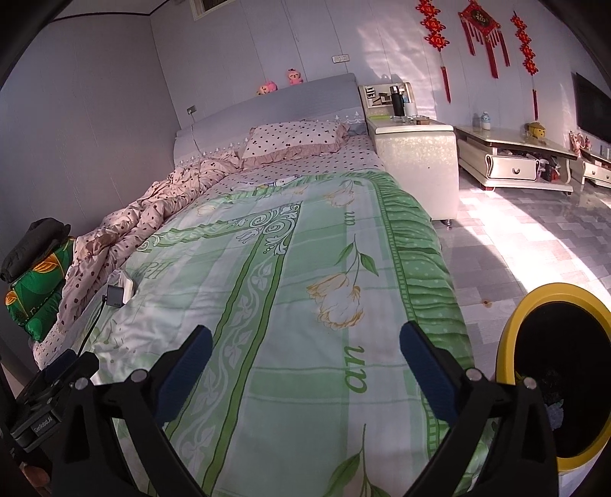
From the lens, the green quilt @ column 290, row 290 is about 402 mm away.
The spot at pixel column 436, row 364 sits 72 mm from the camera.
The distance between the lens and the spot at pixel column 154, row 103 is 1735 mm.
